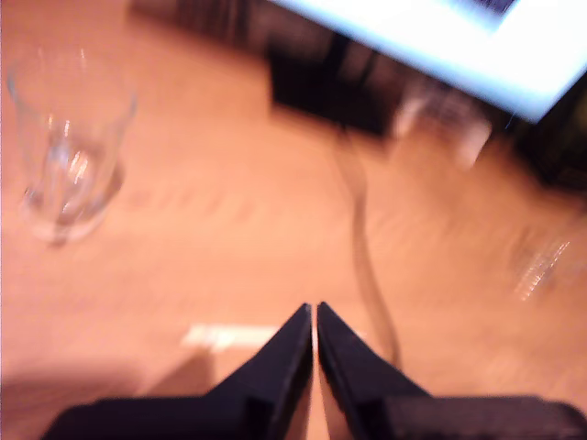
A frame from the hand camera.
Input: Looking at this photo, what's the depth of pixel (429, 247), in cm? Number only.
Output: 48.7
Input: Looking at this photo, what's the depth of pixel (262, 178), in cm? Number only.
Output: 41.2
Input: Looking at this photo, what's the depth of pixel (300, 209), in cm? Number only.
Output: 41.3
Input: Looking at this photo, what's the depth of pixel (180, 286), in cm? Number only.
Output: 30.4
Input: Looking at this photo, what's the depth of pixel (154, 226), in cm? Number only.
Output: 32.2
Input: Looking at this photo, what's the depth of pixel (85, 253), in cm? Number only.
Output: 28.4
